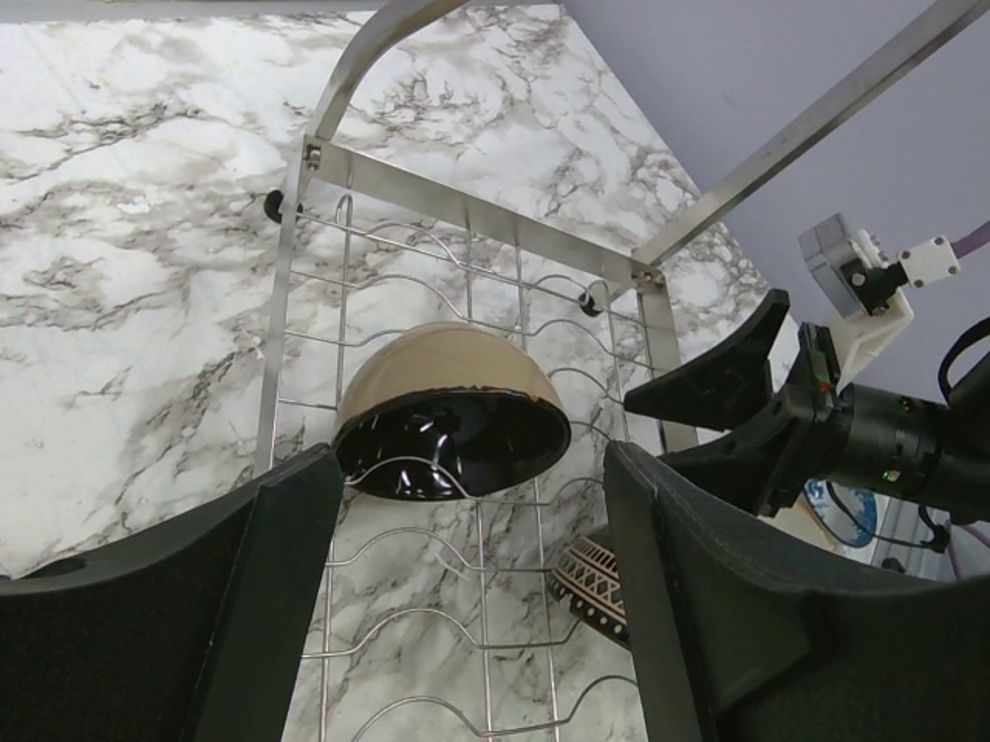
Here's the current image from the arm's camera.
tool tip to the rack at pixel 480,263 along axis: 0.292 m.
